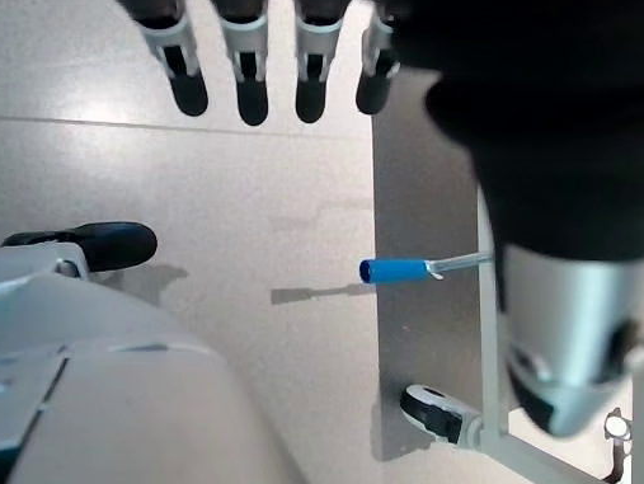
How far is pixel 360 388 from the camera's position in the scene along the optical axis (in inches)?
32.60

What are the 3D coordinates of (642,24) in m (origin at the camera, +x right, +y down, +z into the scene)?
(0.056, -0.038, 0.073)

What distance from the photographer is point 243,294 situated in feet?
2.251

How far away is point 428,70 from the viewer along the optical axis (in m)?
0.078

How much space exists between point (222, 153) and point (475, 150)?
0.631m

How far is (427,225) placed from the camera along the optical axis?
0.943 meters

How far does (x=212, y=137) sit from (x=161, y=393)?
0.593 meters

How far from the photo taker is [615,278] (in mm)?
83

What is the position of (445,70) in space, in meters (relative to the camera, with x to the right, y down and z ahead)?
(0.022, -0.031, 0.075)

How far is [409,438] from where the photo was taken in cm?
90.2

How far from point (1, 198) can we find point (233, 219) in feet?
1.066

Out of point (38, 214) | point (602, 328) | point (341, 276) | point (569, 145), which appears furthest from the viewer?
point (341, 276)

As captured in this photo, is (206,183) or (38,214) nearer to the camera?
(38,214)

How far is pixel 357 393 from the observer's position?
0.824m

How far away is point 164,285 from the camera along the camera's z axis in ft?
2.012

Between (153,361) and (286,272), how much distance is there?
1.962ft

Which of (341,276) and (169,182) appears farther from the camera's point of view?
(341,276)

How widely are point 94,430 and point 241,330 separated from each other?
0.596 meters

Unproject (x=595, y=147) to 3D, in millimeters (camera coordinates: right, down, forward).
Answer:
(44, -15, 68)

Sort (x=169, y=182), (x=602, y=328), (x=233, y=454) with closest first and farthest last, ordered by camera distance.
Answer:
(x=602, y=328) < (x=233, y=454) < (x=169, y=182)

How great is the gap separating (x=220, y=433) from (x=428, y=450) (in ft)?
3.177

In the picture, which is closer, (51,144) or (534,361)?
(534,361)

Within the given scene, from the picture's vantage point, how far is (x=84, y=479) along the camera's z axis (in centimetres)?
8.9
